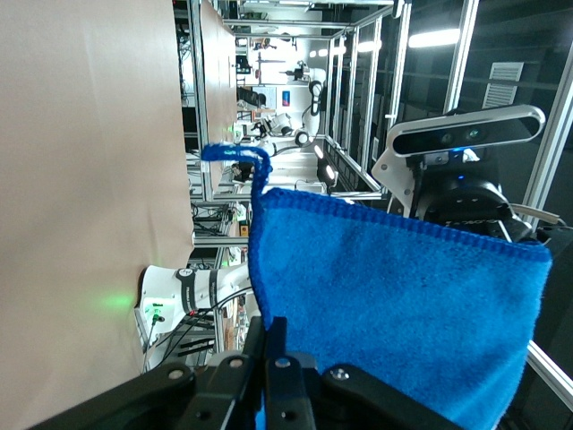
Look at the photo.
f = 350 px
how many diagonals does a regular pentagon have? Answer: A regular pentagon has five diagonals.
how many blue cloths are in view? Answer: There is one blue cloth.
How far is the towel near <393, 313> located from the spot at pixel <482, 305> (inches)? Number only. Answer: 1.7
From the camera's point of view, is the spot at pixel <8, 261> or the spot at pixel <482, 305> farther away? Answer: spot at pixel <8, 261>
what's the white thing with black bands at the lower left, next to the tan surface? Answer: It's part of a white robot arm.
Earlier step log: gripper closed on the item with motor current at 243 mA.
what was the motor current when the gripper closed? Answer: 243 mA
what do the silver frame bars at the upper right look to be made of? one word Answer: Metal
